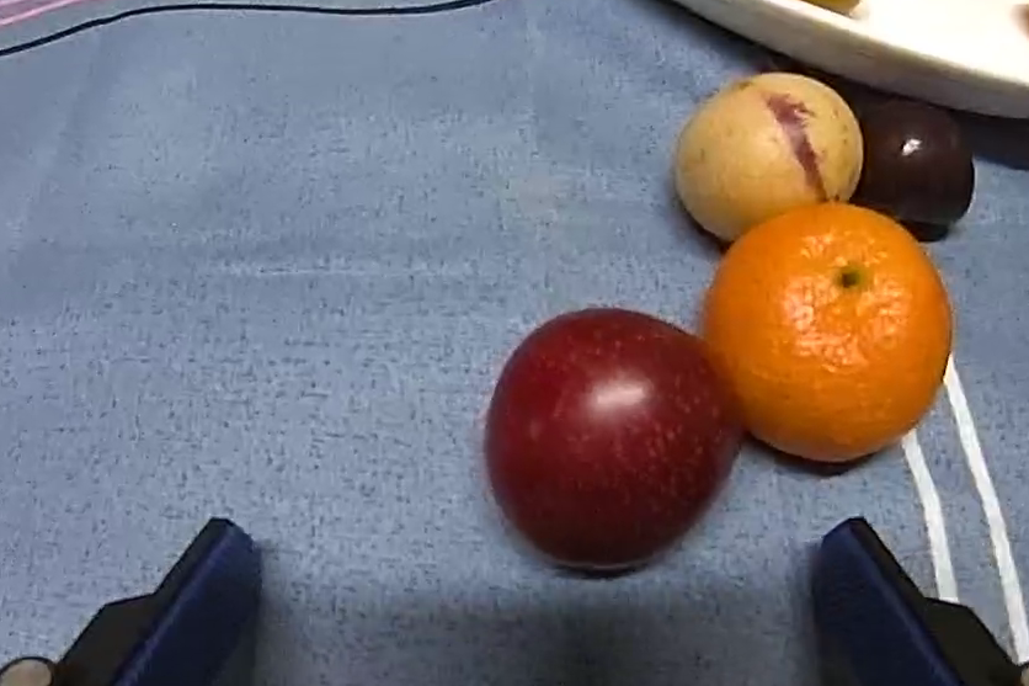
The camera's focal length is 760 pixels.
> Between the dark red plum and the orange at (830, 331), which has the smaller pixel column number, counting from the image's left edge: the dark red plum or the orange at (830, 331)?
The dark red plum
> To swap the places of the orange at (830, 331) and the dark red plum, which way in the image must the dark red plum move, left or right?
Right
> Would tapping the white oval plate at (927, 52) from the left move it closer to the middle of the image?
No
